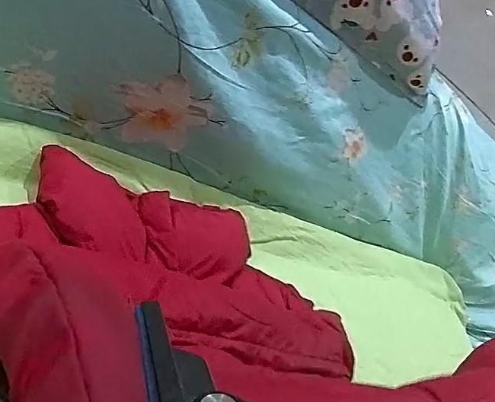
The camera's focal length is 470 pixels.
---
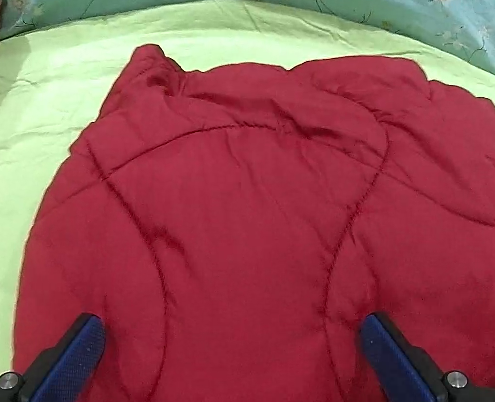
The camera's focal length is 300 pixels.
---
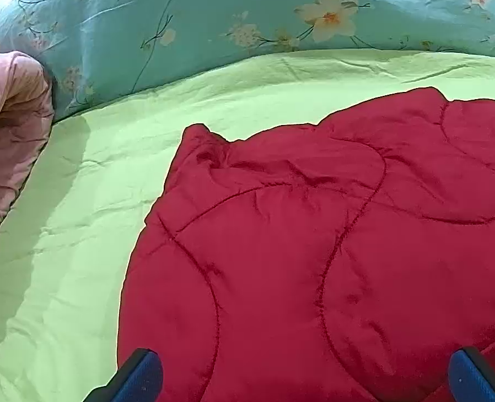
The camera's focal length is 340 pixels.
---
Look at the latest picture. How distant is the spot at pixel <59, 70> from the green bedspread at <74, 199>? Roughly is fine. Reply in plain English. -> Straight-line distance, the green bedspread at <74, 199> to the spot at pixel <59, 70>: 304 mm.
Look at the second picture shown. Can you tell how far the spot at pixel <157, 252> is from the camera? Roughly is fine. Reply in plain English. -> From the lens, the spot at pixel <157, 252> is about 115 mm away.
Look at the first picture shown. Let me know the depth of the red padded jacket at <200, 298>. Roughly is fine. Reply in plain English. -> The red padded jacket at <200, 298> lies at roughly 374 mm from the camera.
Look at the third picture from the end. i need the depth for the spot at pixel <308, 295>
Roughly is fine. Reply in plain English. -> Along the camera's viewing axis, the spot at pixel <308, 295> is 645 mm out.
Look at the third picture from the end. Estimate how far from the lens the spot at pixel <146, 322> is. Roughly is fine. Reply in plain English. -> The depth of the spot at pixel <146, 322> is 105 mm.
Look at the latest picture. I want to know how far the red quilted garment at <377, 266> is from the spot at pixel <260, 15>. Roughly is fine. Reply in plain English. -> Measured point to point, the red quilted garment at <377, 266> and the spot at pixel <260, 15> are 522 mm apart.
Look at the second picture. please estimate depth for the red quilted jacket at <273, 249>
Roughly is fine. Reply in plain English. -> As far as I can tell, the red quilted jacket at <273, 249> is 115 mm from the camera.
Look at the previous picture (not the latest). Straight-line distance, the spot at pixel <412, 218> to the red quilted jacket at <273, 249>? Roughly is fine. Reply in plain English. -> The Euclidean distance from the spot at pixel <412, 218> to the red quilted jacket at <273, 249> measures 67 mm.
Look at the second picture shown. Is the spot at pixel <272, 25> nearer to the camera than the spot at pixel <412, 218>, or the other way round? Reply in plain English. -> Comparing the spot at pixel <412, 218> and the spot at pixel <272, 25>, the smaller distance from the camera belongs to the spot at pixel <412, 218>.
